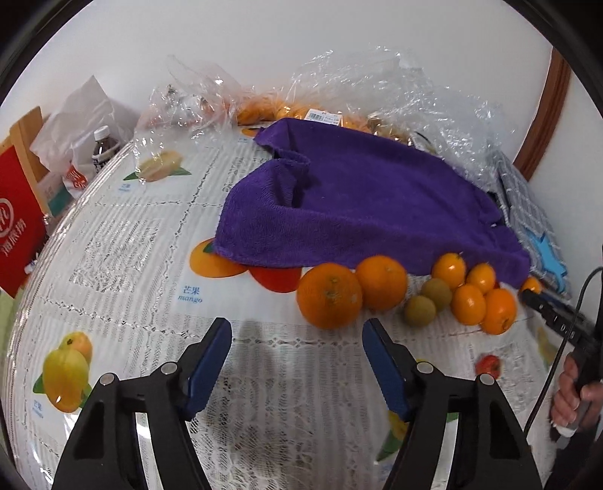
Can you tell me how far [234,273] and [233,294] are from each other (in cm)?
1.7

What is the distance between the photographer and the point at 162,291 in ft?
0.457

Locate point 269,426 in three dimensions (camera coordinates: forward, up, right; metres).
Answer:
(0.101, -0.089, -0.015)

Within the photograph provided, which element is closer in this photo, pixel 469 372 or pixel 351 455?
pixel 351 455

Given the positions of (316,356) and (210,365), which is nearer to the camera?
(210,365)

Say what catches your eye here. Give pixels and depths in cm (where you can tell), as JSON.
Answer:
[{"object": "purple towel", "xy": [362, 202], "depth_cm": 22.8}, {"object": "big orange", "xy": [329, 294], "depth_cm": 12.8}, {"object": "white price label", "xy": [324, 115], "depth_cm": 32.7}, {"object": "fruit-print tablecloth", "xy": [124, 240], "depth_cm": 15.9}, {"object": "red bag", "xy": [19, 234]}]

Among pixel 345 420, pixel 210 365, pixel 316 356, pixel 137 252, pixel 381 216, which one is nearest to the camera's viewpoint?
pixel 210 365

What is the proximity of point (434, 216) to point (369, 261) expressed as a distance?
0.156 meters

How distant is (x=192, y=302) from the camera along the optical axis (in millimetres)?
139

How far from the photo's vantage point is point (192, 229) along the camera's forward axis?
0.176m

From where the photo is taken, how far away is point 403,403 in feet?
0.197

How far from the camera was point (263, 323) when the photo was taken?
0.457 feet

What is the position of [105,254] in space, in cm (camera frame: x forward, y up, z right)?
(14.7, 0.6, -16.3)

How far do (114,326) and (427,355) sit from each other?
0.730 feet

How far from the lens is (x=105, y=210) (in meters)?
0.176

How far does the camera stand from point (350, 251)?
0.168m

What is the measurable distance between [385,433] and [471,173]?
0.395 meters

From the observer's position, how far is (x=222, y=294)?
5.77 inches
